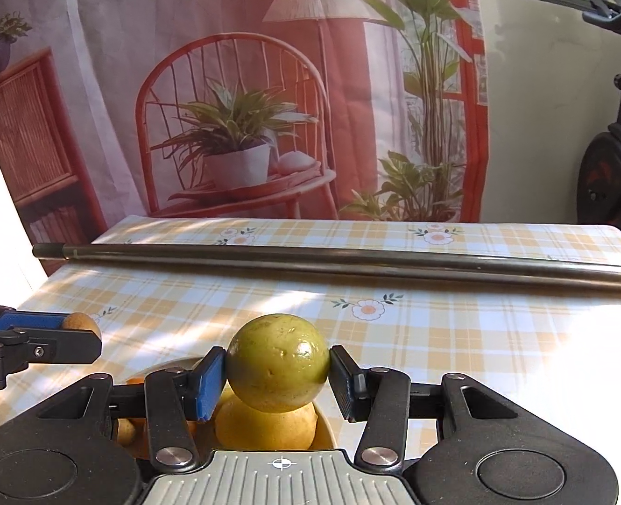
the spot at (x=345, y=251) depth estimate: 37 cm
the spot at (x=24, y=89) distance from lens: 46 cm
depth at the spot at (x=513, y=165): 117 cm
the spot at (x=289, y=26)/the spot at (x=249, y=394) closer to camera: The spot at (x=249, y=394)
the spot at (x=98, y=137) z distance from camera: 58 cm
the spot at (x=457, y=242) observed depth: 41 cm
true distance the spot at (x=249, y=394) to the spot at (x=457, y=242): 36 cm
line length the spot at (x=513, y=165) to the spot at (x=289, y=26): 101 cm
